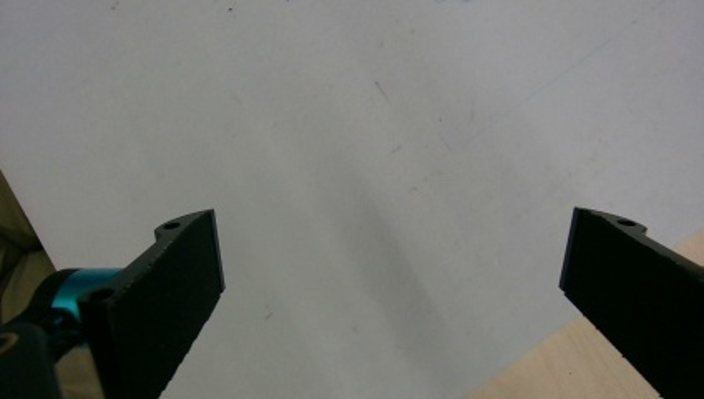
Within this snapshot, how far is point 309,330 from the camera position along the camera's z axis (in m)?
0.222

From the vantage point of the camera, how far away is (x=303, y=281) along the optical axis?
0.737ft

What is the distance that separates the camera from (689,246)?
0.231 metres

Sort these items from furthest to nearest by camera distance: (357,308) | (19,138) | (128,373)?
(19,138) > (357,308) > (128,373)

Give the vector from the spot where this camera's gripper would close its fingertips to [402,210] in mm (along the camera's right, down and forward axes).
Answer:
(23, 1, 114)

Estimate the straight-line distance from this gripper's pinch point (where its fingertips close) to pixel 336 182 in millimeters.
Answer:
120

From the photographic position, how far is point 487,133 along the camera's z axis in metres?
0.229

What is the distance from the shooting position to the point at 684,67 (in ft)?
0.749

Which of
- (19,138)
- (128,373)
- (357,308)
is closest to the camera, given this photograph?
(128,373)

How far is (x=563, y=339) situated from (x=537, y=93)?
0.159 m

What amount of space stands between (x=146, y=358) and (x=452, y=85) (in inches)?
8.70

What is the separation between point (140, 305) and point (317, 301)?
165 millimetres

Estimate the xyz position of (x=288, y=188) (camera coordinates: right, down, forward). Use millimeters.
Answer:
(-40, -7, 231)

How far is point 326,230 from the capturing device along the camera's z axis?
0.227 metres

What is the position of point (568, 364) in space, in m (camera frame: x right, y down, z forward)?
(0.139, 0.106, 0.229)

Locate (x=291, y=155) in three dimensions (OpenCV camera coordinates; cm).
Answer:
(-3.9, -2.8, 23.3)

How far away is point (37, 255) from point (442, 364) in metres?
0.436

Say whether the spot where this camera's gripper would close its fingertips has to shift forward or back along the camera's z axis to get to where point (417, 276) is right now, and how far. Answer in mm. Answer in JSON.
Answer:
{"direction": "forward", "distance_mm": 110}

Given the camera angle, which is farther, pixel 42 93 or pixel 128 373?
pixel 42 93

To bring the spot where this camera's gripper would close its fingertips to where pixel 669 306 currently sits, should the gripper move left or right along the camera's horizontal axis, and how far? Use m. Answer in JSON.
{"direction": "right", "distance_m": 0.050}

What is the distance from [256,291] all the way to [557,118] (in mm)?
219

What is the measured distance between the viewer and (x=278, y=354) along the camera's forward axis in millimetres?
221

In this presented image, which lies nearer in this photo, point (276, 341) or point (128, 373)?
point (128, 373)

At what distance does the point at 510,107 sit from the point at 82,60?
290 mm

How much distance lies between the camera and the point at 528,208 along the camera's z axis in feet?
0.733

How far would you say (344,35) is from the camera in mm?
239

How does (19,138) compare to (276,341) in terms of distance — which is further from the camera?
(19,138)
